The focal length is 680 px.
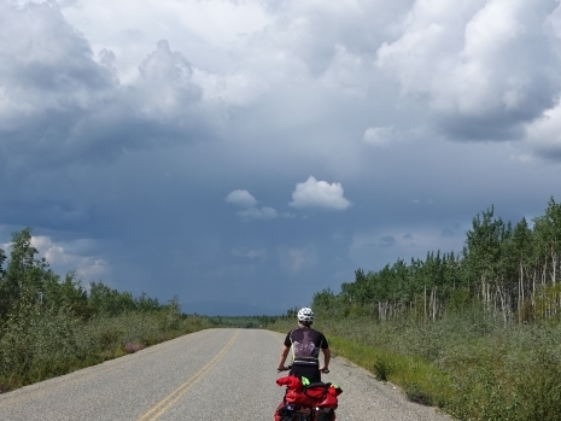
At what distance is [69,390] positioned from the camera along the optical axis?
17574 mm

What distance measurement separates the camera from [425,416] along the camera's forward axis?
555 inches

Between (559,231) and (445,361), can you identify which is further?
(559,231)

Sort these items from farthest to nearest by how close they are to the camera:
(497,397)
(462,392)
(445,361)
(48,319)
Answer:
(48,319), (445,361), (462,392), (497,397)

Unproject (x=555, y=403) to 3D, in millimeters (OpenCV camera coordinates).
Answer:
(4654, 3272, 11582)

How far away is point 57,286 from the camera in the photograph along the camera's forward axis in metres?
68.7

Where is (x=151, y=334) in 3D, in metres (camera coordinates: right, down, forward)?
(-9.63, 9.26, 50.19)

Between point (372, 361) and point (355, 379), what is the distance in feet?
23.1

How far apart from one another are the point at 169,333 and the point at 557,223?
36331 mm

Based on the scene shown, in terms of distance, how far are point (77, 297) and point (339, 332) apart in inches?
1079

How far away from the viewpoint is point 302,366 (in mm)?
9614

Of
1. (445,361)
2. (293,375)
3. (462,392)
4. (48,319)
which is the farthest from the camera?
(48,319)

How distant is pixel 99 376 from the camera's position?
21425 millimetres

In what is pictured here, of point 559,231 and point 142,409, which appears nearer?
point 142,409

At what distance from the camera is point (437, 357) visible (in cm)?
2673

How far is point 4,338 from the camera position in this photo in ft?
72.1

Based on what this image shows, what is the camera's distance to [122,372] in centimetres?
2301

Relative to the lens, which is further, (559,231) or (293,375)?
(559,231)

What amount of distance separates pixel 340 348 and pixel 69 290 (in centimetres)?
3621

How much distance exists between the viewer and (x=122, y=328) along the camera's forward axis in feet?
141

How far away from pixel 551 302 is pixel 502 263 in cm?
1540

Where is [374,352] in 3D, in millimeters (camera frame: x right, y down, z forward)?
(4559, 6929, 33047)

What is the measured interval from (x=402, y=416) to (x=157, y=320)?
50.8m
